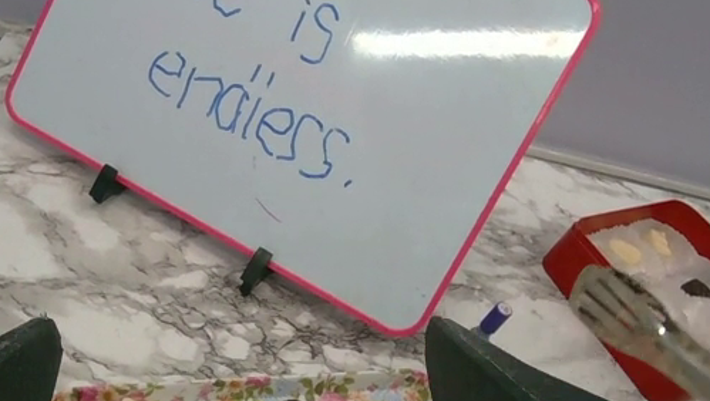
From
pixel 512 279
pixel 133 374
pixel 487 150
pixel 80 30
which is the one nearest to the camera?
pixel 133 374

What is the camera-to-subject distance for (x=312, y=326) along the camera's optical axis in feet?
1.661

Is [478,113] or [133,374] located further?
[478,113]

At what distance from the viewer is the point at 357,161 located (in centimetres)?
50.0

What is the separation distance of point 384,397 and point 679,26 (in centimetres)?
52.9

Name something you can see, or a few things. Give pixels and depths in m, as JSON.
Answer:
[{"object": "red box", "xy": [565, 260], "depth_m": 0.637}]

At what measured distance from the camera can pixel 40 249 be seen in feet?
1.526

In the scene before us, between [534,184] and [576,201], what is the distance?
5.3 cm

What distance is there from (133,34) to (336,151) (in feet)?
0.669

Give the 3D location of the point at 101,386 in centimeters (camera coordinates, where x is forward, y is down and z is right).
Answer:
(39.4, 12.7, -17.3)

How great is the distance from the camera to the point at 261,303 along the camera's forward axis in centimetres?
50.4

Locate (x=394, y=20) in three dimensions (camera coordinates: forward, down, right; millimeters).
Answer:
(503, -140, 29)

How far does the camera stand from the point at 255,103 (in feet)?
1.670

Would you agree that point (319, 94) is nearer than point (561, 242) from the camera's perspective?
Yes

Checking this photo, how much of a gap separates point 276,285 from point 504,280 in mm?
235

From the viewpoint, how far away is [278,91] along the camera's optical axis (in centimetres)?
50.8

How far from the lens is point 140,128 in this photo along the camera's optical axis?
1.691ft

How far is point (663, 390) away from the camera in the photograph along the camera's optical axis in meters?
0.561
